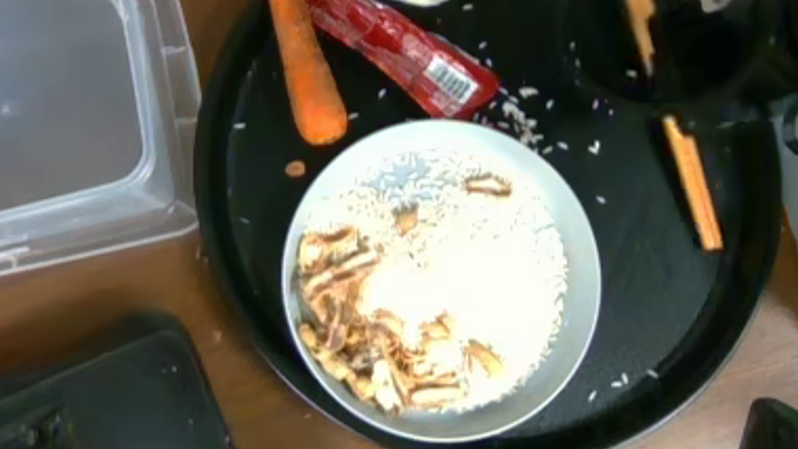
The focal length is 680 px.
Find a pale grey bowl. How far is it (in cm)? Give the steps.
Position in the image: (416, 137)
Opposite edges: (441, 120), (441, 441)
Apparent span = 441 − 120 = 321 px
Physical span ≈ 18.7 cm
Depth = focal length × physical span / apparent span = 680 × 18.7 / 321 = 39.6 cm
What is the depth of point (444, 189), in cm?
41.9
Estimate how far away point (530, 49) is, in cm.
45.2
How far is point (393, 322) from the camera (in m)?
0.394
